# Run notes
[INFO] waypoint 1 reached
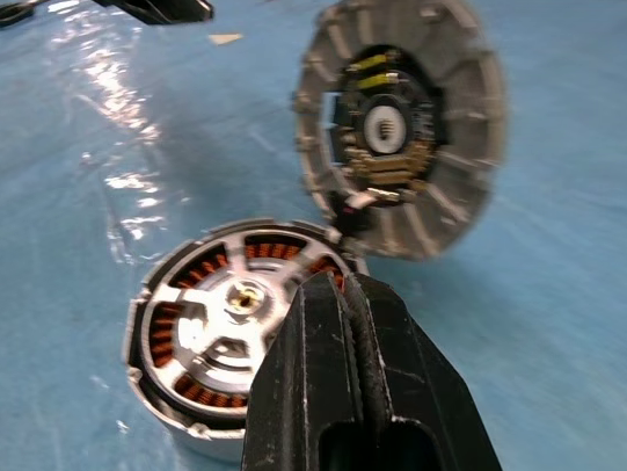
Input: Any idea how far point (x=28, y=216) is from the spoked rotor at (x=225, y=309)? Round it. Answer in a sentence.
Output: The vector from point (x=28, y=216) to the spoked rotor at (x=225, y=309) has a length of 0.17 m.
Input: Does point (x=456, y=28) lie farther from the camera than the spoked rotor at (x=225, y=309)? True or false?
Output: False
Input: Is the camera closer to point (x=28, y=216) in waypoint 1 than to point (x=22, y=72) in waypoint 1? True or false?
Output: True
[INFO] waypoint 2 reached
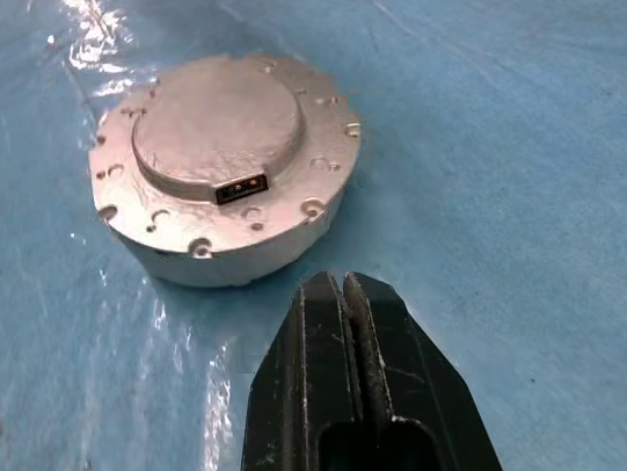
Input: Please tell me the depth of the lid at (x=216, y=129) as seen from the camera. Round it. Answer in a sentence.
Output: From the lens, the lid at (x=216, y=129) is about 0.16 m away.
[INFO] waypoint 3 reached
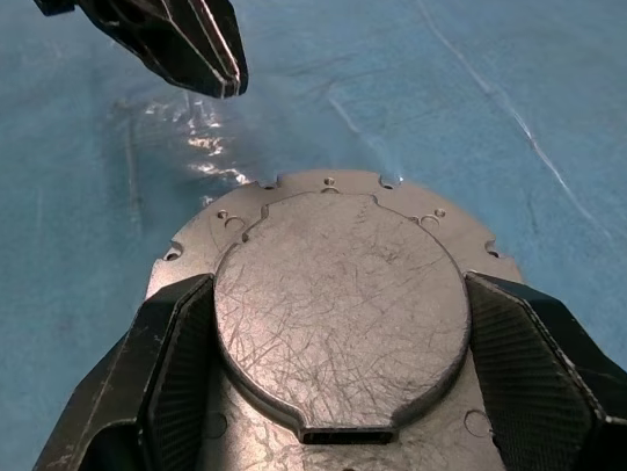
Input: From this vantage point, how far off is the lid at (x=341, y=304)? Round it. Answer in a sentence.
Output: From where the picture was taken, the lid at (x=341, y=304) is about 0.09 m away.
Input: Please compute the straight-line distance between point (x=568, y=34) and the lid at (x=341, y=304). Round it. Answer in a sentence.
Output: Measured in 3D, the distance from point (x=568, y=34) to the lid at (x=341, y=304) is 0.22 m.
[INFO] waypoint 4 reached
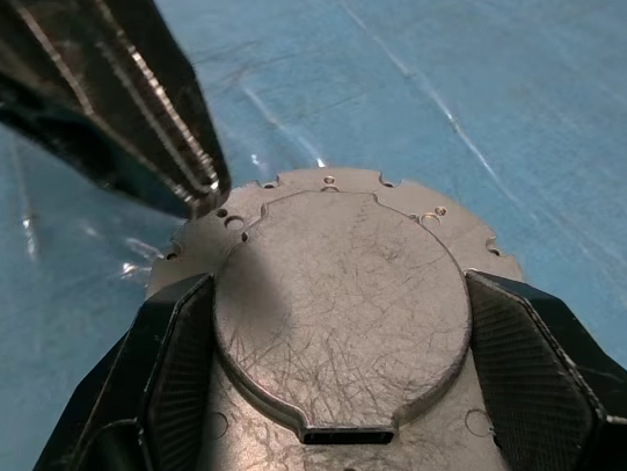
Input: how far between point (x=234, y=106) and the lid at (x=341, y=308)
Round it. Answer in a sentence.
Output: A straight line from point (x=234, y=106) to the lid at (x=341, y=308) would be 0.13 m long.
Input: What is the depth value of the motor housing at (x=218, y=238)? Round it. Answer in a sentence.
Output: The distance from the camera to the motor housing at (x=218, y=238) comes out to 0.11 m.
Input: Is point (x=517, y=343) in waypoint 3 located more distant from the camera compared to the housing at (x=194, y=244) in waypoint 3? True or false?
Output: False
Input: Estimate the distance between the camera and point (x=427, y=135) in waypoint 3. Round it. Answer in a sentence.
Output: The estimated depth of point (x=427, y=135) in waypoint 3 from the camera is 0.20 m.
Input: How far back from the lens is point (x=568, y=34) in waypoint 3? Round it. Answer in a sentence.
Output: Point (x=568, y=34) in waypoint 3 has a depth from the camera of 0.23 m.
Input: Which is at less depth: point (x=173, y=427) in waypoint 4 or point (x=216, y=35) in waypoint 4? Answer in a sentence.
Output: Looking at point (x=173, y=427) in waypoint 4 and point (x=216, y=35) in waypoint 4, the camera sits closer to point (x=173, y=427) in waypoint 4.
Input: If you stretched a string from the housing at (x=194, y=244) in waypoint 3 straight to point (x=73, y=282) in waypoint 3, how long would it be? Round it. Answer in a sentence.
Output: Point (x=73, y=282) in waypoint 3 lies at a distance from the housing at (x=194, y=244) in waypoint 3 of about 0.08 m.
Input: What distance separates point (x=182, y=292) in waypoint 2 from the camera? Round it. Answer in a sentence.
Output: Looking through the camera, point (x=182, y=292) in waypoint 2 is about 0.17 m away.
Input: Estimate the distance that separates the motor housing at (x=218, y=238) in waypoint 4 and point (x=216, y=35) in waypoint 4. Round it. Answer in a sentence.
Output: The motor housing at (x=218, y=238) in waypoint 4 and point (x=216, y=35) in waypoint 4 sit about 0.15 m from each other.
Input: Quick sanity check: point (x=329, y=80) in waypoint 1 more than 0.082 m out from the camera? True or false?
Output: True
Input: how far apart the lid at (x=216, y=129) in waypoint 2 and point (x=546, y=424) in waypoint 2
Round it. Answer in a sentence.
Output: A string stretched from the lid at (x=216, y=129) in waypoint 2 to point (x=546, y=424) in waypoint 2 would measure 0.14 m.
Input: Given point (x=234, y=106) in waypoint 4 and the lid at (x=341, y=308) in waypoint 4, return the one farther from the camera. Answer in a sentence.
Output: Between point (x=234, y=106) in waypoint 4 and the lid at (x=341, y=308) in waypoint 4, the more distant from the lens is point (x=234, y=106) in waypoint 4.
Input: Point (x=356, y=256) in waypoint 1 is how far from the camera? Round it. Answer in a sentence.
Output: From the lens, point (x=356, y=256) in waypoint 1 is about 0.18 m away.
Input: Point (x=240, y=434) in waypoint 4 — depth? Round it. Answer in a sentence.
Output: Measured from the camera, point (x=240, y=434) in waypoint 4 is 0.08 m away.
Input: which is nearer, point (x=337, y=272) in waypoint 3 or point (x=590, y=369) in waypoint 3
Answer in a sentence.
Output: Between point (x=337, y=272) in waypoint 3 and point (x=590, y=369) in waypoint 3, the one that comes first in depth is point (x=590, y=369) in waypoint 3.
